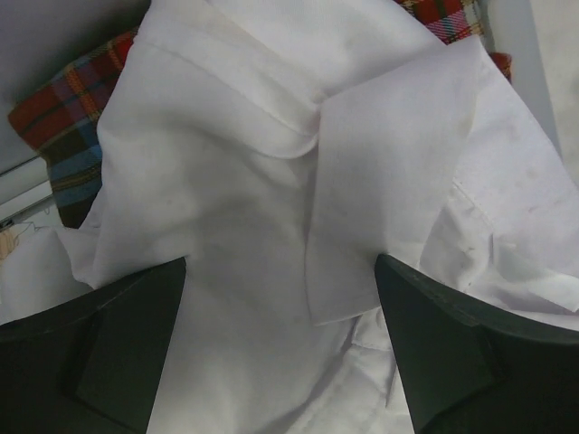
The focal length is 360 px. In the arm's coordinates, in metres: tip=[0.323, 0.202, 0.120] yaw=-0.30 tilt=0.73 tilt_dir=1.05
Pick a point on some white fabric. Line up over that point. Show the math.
White fabric: at (288, 140)
Going straight down, the gripper lands at: (279, 263)
Gap right in the picture ≈ -0.001 m
Gap up in the picture ≈ 0.049 m
Picture right, in the arm's axes = (cos(yaw), sin(yaw)) = (cos(-0.30), sin(-0.30)) = (0.955, -0.296)
Picture up, in the arm's axes = (-sin(yaw), cos(yaw)) = (0.296, 0.955)
Move = gap right * picture right + gap up * picture up = -0.001 * (0.955, -0.296) + 0.049 * (0.296, 0.955) = (0.014, 0.047) m
Goal = tip + move = (0.323, 0.202) + (0.014, 0.047) = (0.337, 0.249) m
Length of the move = sqrt(0.014^2 + 0.047^2) = 0.049 m
Lined up to begin with (within 0.02 m)? 0.049 >= 0.02, so no
